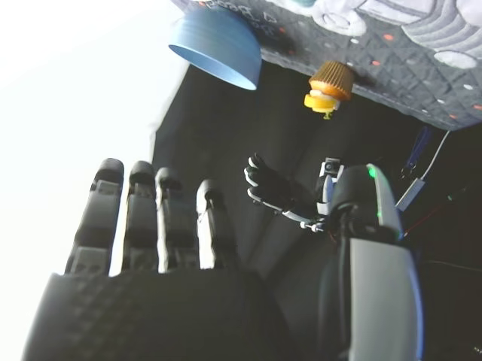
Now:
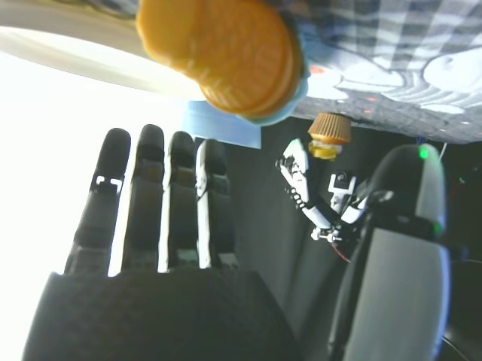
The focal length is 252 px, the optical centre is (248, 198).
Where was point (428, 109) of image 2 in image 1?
[440, 61]
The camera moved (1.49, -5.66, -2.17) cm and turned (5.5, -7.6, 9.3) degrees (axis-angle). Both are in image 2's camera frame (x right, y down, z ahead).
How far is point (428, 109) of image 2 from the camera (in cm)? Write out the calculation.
In image 1: (440, 61)
Lens distortion: too large to triangulate
Depth by eye: about 25.3 cm
